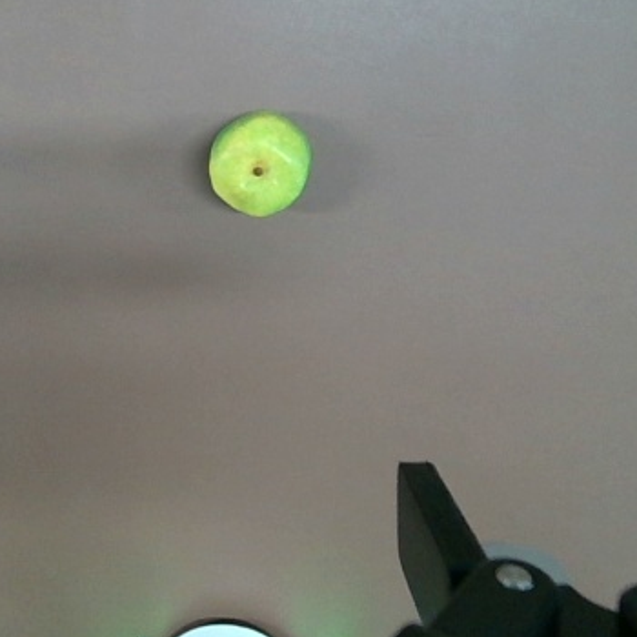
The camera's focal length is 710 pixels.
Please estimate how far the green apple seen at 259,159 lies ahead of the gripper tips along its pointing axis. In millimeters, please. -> 361
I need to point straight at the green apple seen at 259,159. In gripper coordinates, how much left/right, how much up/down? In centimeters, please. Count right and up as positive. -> (+3.0, +6.4)
